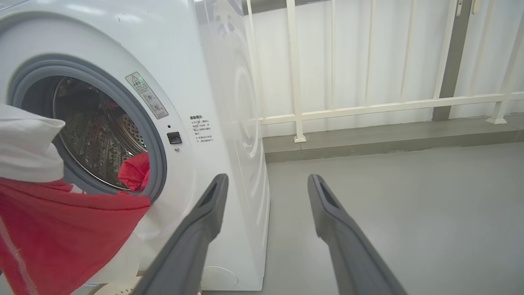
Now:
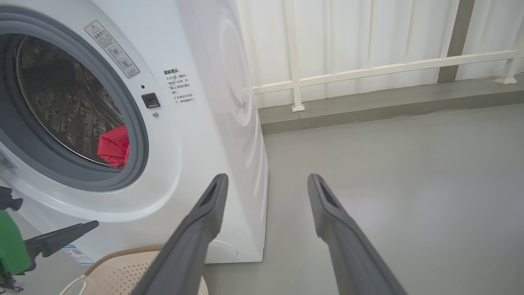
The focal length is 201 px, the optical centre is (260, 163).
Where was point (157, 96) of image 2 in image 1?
[181, 134]
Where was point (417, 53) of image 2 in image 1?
[412, 94]
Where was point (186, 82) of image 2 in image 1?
[208, 126]
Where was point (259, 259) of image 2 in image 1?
[259, 288]
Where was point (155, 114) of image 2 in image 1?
[177, 149]
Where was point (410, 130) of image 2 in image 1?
[406, 165]
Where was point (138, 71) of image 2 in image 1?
[167, 114]
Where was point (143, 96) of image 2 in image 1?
[168, 134]
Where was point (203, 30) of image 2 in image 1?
[224, 83]
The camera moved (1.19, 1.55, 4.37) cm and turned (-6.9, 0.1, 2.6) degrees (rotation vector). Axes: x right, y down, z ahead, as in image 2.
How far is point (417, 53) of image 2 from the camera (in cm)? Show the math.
Same point in image 1: (412, 94)
Lens distortion: too large to triangulate
Depth by eye ≈ 109.0 cm
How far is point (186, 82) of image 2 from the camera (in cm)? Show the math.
Same point in image 1: (208, 126)
Lens distortion: small
Without the rotation = (208, 126) rotated by (6.9, -0.1, -2.6) degrees = (204, 103)
Parallax in y = 103 - 82 = 21 px
Pixels from centre = 103 - 163 = -60 px
Depth = (focal length · move down - pixels from centre · move ahead) / parallax = (201 · 1.55 - (-60) · 4.37) / 21 = (311.55 - (-262.2)) / 21 = 573.75 / 21 = 27.3 cm
